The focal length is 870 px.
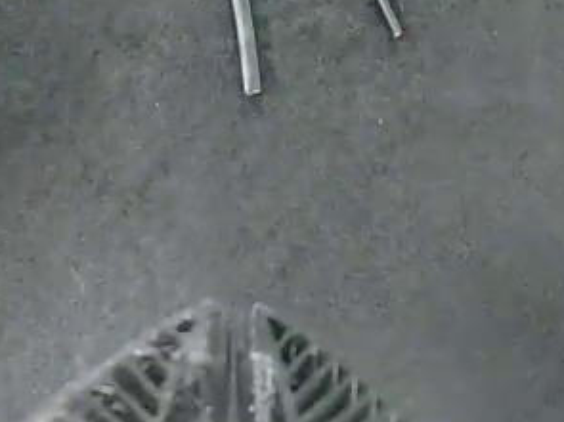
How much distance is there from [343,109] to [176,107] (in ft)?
0.14

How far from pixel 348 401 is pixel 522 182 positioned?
0.476 feet

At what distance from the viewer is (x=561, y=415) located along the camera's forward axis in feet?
0.81

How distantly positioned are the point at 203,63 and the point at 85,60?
0.098 feet

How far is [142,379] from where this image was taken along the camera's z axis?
112mm

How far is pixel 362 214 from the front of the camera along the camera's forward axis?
23.3 centimetres

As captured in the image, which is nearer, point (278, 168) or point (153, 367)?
point (153, 367)

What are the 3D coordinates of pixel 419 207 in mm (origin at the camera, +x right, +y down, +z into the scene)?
(37, -1, 234)

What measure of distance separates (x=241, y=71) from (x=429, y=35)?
0.05 m

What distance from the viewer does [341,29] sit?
0.23 metres

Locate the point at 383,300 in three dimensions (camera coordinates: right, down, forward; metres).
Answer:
(0.028, 0.025, 0.236)

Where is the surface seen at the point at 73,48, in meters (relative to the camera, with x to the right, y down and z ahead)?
(-0.052, -0.041, 0.219)

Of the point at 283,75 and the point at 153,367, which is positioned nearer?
the point at 153,367

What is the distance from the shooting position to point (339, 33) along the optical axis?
227 millimetres

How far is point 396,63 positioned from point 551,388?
10.1 cm

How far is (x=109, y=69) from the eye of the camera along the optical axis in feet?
0.72

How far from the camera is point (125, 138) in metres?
0.22

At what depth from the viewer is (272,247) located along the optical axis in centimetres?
23.1

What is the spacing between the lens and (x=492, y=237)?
0.780 ft

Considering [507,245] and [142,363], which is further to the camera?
[507,245]
